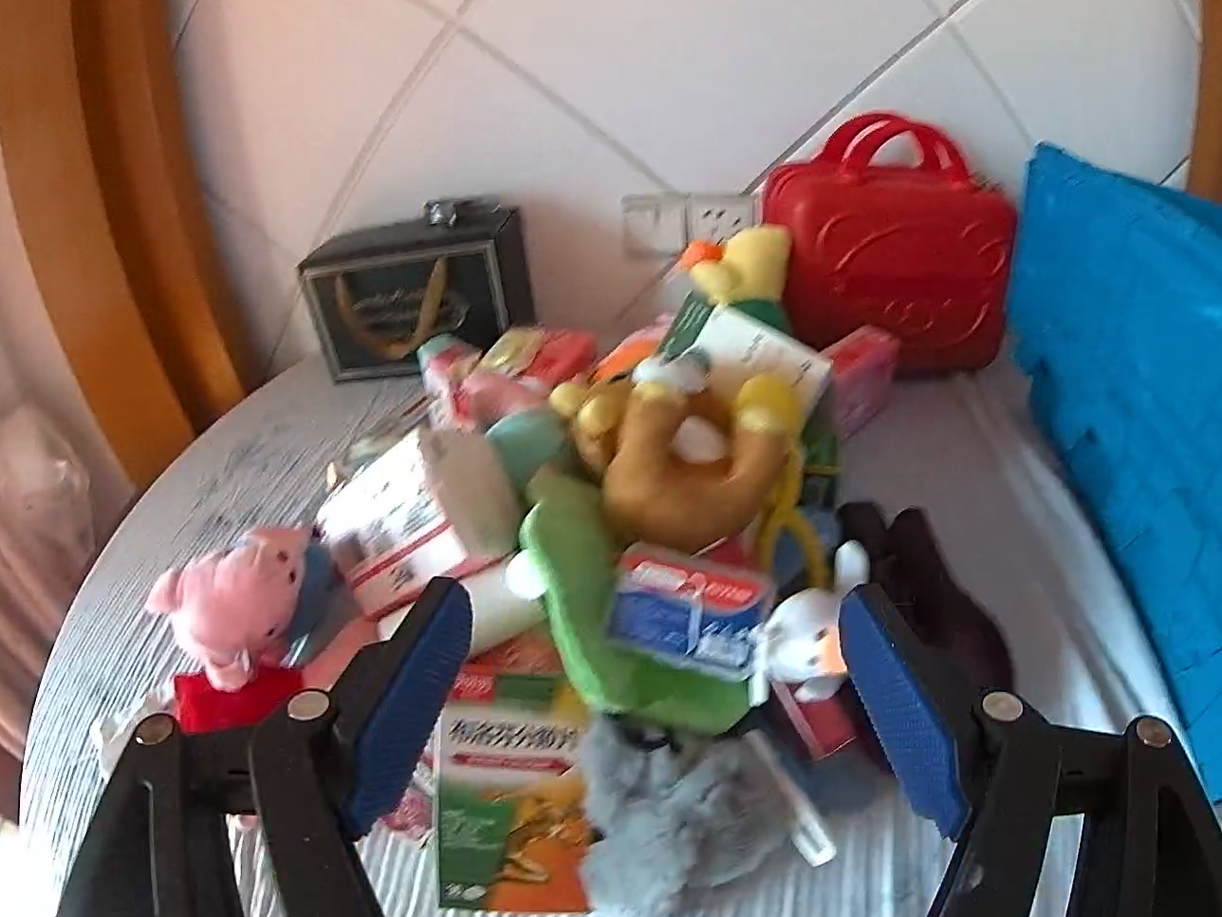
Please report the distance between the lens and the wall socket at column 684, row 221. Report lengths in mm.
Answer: ~679 mm
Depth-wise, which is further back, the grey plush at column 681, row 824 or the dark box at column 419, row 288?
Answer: the dark box
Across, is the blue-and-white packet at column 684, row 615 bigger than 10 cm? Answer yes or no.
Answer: no
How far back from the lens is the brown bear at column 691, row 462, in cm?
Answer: ~33.0 cm
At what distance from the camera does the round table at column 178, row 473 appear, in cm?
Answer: ~57.1 cm
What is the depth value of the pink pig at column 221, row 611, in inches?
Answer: ~10.4 in
